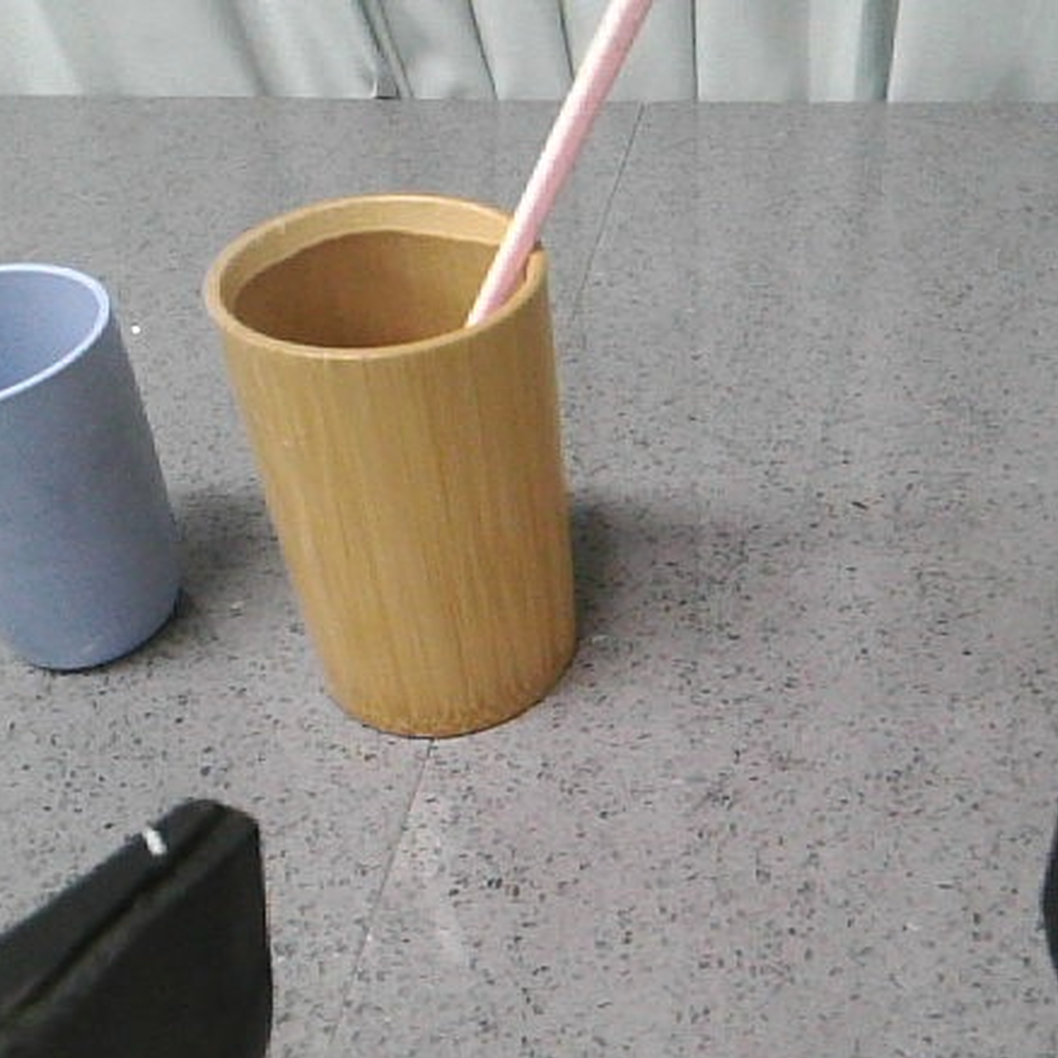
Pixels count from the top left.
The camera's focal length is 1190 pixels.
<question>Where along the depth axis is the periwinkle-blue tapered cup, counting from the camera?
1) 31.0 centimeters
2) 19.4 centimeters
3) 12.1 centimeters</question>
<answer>1) 31.0 centimeters</answer>
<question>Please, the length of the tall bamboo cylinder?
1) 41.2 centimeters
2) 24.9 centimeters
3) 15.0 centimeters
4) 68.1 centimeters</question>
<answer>3) 15.0 centimeters</answer>
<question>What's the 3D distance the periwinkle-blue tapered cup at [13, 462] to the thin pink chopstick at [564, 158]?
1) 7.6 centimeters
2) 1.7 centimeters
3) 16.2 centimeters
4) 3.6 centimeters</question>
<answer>3) 16.2 centimeters</answer>
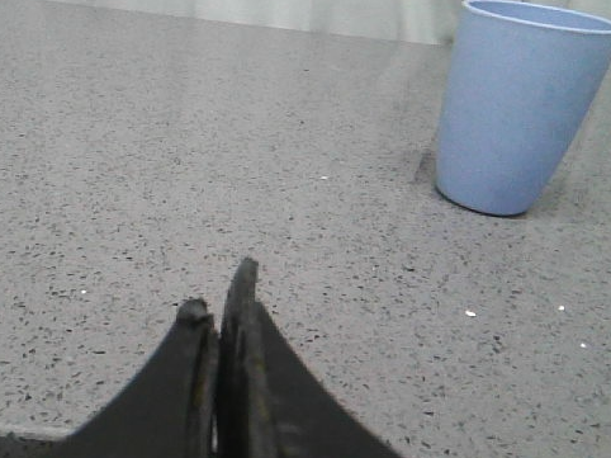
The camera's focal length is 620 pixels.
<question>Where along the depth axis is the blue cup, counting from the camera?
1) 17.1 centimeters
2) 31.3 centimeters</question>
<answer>2) 31.3 centimeters</answer>
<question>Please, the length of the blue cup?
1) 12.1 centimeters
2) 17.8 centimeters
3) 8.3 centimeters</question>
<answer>1) 12.1 centimeters</answer>
